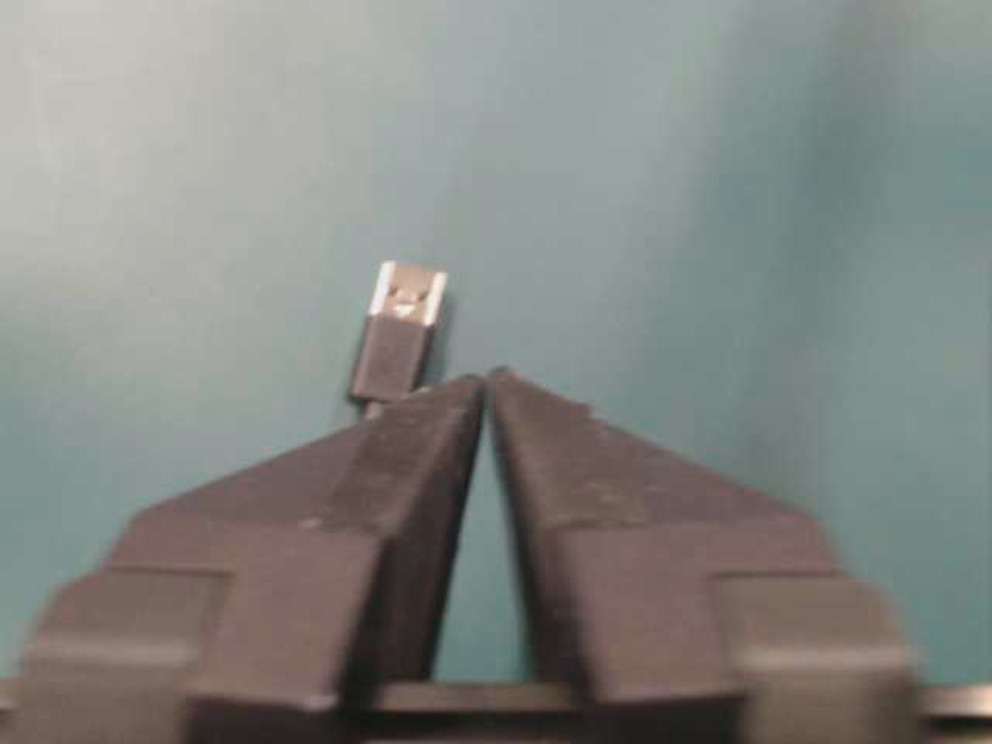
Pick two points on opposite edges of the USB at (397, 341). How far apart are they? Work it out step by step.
Physical span ≈ 1.4 cm
Opposite edges: (363, 333), (433, 351)
Apparent span = √((433 − 363)² + (351 − 333)²) = 72 px
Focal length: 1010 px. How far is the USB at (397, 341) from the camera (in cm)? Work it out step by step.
Depth = focal length × physical span ÷ apparent span = 1010 × 1.4 ÷ 72 = 19.6 cm
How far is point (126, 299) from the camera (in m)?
0.208
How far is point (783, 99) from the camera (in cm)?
23.3
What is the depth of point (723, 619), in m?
0.073
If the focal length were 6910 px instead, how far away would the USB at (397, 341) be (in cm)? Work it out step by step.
Depth = focal length × physical span ÷ apparent span = 6910 × 1.4 ÷ 72 = 134.4 cm
